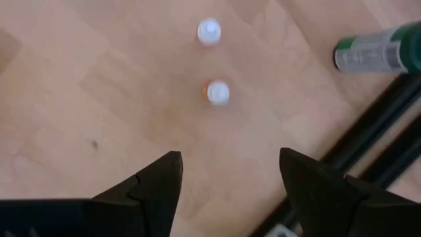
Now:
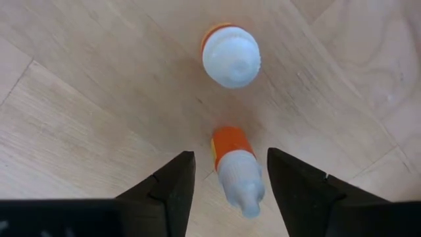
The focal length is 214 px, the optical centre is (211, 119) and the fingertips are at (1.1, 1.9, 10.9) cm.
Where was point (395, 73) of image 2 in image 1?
[298, 49]
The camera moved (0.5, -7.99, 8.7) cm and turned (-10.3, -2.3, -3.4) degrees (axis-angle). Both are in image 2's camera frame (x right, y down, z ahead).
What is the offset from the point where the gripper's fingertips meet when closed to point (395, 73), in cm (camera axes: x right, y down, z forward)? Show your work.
In image 1: (298, 49)
Lens distortion: small
Corrected for the turn = (298, 49) rotated by (10.3, 2.3, 3.4) degrees = (321, 8)
Parallax in x = 321 - 395 = -74 px
Pixels from centre = 321 - 211 = 110 px
Depth = (focal length · move right - pixels from centre · move ahead) / parallax = (214 · 0.5 - 110 · 8.7) / (-74) = (107 - 957) / (-74) = -850 / (-74) = 11.5 cm
Right of the camera = (x - centre x) · depth / focal length = (395 - 211) · 11.5 / 214 = 9.9 cm
Down from the camera = (y - centre y) · depth / focal length = (73 - 119) · 11.5 / 214 = -2.5 cm
From the fingertips = (right, down, depth) - fingertips = (9.9, -2.5, 11.5) - (1.1, 1.9, 10.9) = (8.8, -4.4, 0.6) cm
Between the fingers? no
